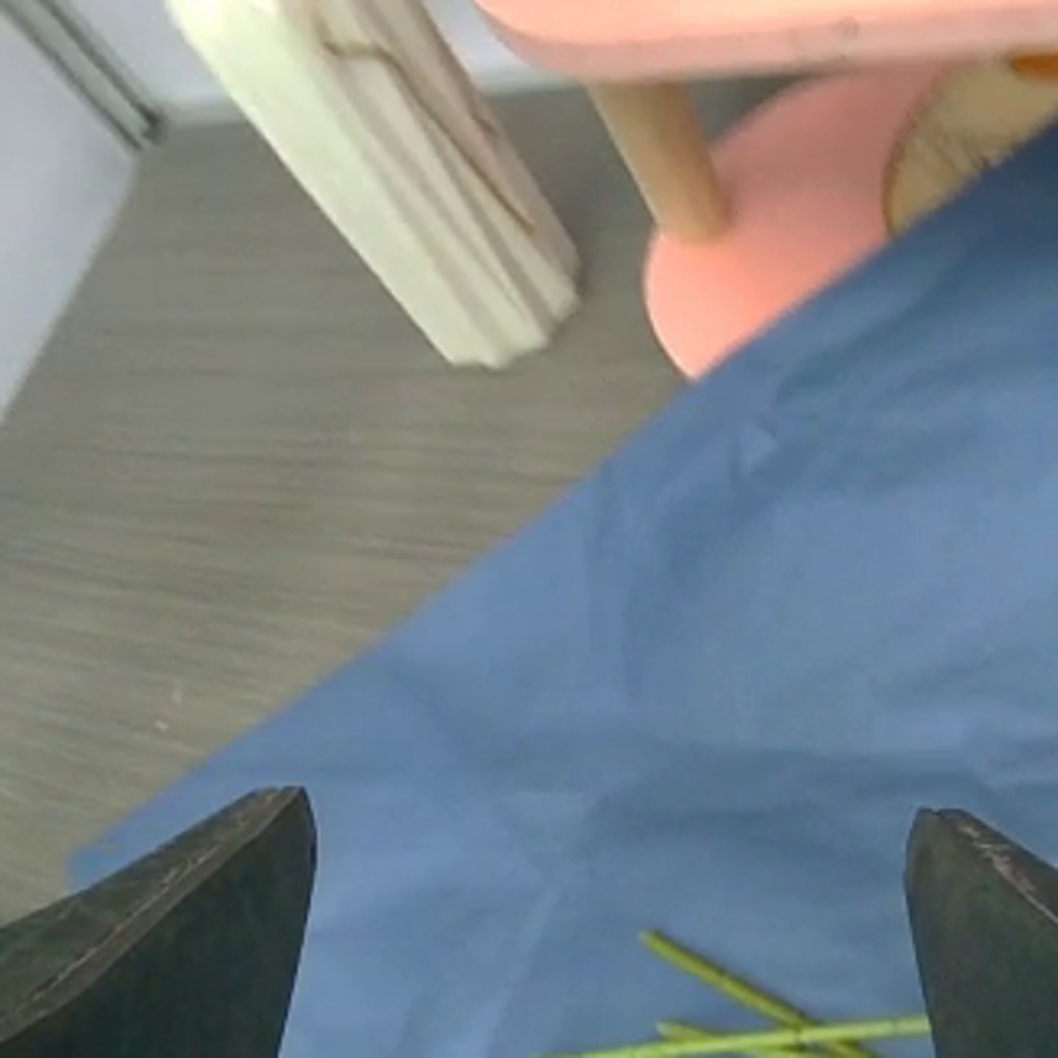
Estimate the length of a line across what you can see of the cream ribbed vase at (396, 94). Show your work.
True size ~ 7.6 cm
Edge pixels: (286, 161), (456, 59)
Apparent size = sqrt((456 - 286)**2 + (161 - 59)**2) = 198 px
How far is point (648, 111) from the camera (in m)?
0.47
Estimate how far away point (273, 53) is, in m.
0.44
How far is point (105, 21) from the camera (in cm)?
79.2
